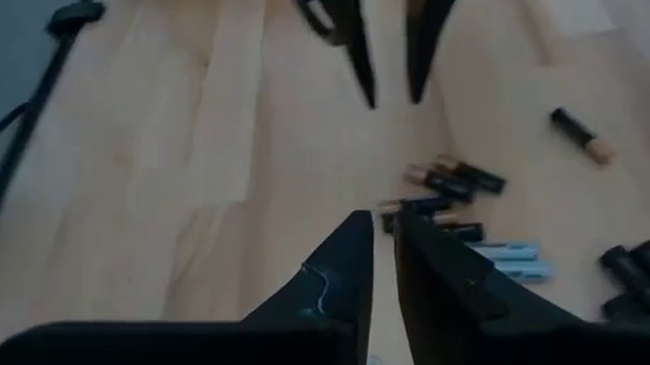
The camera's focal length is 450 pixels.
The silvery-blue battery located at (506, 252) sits 15.1 centimeters from the gripper's fingertips.
